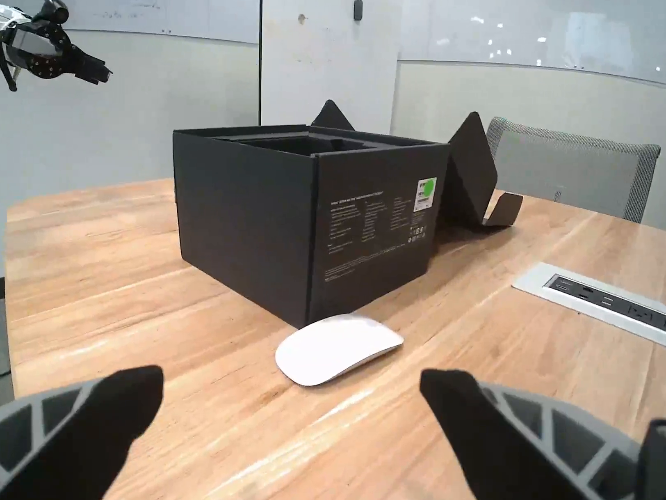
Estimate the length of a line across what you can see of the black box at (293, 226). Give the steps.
Actual size ≈ 29.4 cm
Opposite edges: (179, 226), (434, 226)
Apparent size = 434 − 179 = 255 px
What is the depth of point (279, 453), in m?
0.233
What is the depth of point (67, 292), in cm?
40.4
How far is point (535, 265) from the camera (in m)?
0.517
